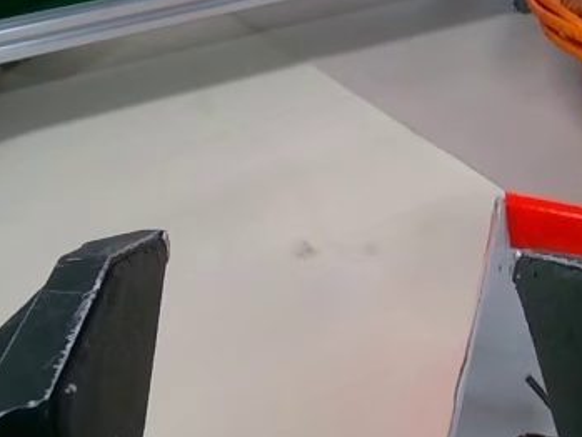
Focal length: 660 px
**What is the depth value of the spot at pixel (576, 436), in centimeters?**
8.8 centimeters

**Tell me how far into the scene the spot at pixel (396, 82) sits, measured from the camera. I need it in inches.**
17.0 inches

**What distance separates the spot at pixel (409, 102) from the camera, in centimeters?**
41.4 centimeters

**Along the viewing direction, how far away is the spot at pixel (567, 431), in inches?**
3.5 inches

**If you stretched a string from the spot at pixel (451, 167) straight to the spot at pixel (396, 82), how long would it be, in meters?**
0.092 meters

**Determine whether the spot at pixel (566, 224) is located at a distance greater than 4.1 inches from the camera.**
yes

